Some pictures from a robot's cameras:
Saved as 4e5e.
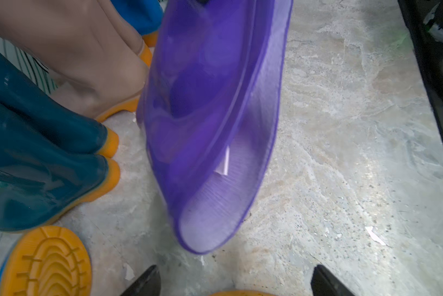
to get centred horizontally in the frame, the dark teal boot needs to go right.
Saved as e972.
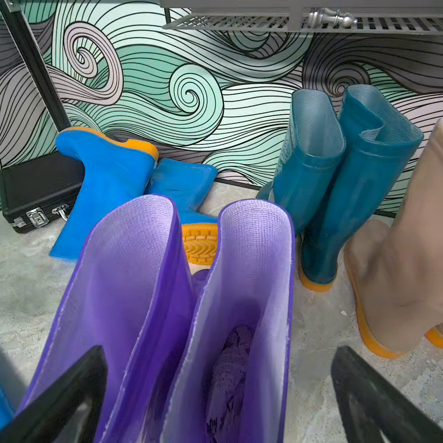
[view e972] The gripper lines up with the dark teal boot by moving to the right.
